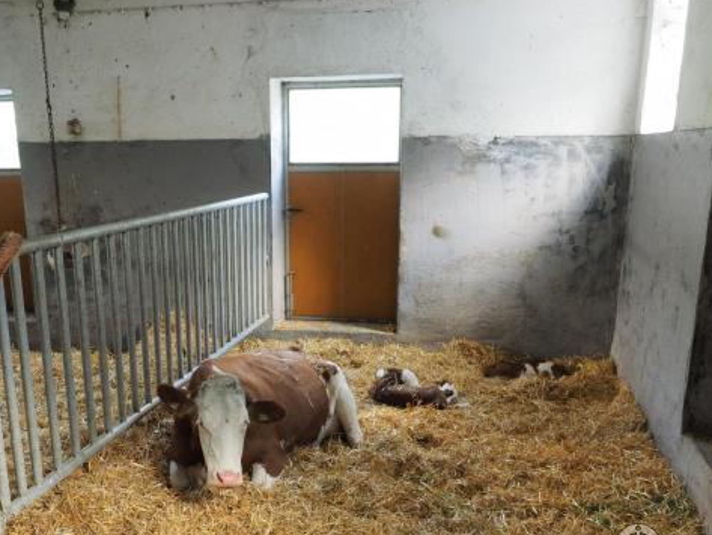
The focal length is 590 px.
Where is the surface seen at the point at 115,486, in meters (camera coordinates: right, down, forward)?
(-1.10, 1.00, 2.75)

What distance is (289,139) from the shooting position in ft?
17.3

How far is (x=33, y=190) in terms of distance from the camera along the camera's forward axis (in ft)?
18.4

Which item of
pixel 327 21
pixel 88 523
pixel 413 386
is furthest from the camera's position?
pixel 327 21

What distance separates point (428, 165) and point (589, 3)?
1654mm

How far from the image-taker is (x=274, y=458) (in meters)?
2.85

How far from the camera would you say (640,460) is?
298cm

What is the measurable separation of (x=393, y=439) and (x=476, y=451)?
484 millimetres

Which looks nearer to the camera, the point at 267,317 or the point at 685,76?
the point at 685,76

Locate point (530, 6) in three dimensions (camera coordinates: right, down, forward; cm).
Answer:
(131, -195, 438)

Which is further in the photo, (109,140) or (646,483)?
(109,140)

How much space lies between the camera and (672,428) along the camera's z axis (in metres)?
2.89

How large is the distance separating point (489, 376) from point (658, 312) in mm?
1470

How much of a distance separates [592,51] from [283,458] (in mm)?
3601

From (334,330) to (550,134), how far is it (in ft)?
7.97

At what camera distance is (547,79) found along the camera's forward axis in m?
4.43

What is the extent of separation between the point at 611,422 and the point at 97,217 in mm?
4657

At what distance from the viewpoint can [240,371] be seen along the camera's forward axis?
10.1 ft

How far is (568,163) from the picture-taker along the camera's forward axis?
4.50 metres

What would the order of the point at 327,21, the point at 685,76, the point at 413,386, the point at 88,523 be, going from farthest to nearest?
the point at 327,21, the point at 413,386, the point at 685,76, the point at 88,523

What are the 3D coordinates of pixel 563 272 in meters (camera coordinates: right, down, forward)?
(1.67, 0.04, 4.64)

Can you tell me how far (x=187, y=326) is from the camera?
3.48m

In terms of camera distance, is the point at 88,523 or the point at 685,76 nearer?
the point at 88,523
